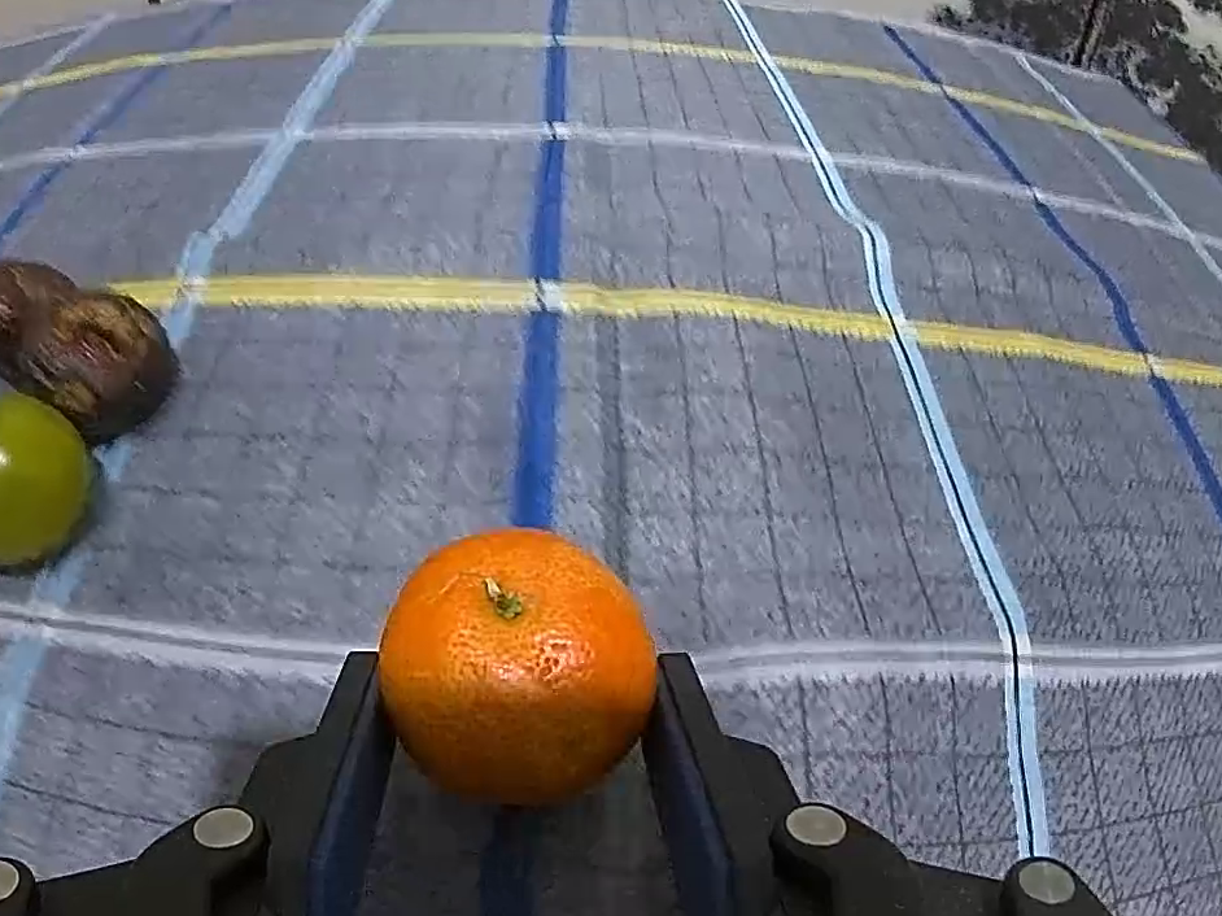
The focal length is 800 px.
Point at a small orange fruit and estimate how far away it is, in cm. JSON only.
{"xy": [518, 664], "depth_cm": 9.9}
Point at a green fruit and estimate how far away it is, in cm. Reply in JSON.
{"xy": [20, 471], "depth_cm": 14.1}
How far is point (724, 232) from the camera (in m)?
0.24
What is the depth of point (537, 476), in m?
0.17
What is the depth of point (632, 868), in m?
0.12
